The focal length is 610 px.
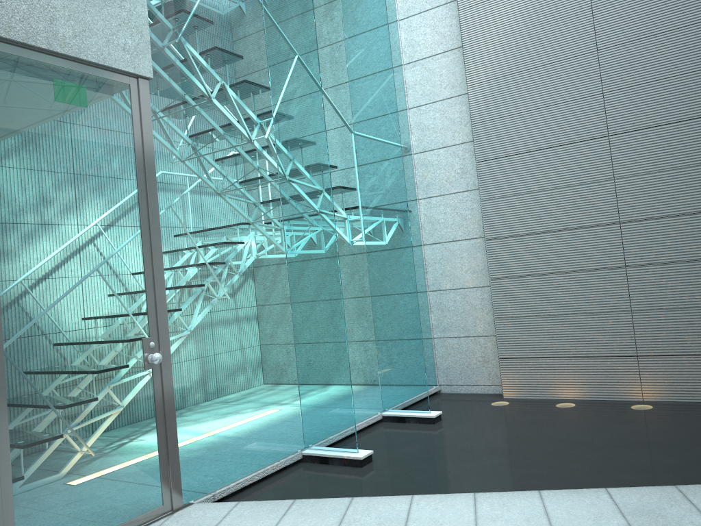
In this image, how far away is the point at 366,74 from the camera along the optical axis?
177 inches

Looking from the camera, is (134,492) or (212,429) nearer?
(134,492)

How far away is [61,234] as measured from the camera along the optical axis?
2.50 metres

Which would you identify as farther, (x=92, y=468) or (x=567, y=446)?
(x=567, y=446)

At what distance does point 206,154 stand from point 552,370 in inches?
117

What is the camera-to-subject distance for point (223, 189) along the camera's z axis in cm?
331

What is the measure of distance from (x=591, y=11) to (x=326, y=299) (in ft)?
9.37

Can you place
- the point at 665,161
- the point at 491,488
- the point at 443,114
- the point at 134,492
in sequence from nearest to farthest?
the point at 134,492, the point at 491,488, the point at 665,161, the point at 443,114

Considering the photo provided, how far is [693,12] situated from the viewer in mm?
4019

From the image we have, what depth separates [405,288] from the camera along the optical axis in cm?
431

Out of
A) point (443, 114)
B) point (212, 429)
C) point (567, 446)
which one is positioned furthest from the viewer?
point (443, 114)

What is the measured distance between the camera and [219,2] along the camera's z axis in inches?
136

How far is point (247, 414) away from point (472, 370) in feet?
7.81

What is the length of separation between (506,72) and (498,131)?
0.46m

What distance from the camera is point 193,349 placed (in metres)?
3.00

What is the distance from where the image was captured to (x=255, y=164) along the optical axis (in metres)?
3.56

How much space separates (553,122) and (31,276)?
364 centimetres

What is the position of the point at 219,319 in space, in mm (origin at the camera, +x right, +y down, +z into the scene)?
(-685, 405, 3172)

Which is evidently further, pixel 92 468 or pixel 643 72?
pixel 643 72

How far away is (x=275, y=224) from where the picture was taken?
12.0ft

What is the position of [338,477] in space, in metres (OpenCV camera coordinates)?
(-0.06, 1.25, 3.21)

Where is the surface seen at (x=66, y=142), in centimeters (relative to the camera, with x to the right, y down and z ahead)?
(-120, -42, 256)

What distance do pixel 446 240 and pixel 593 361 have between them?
1511mm
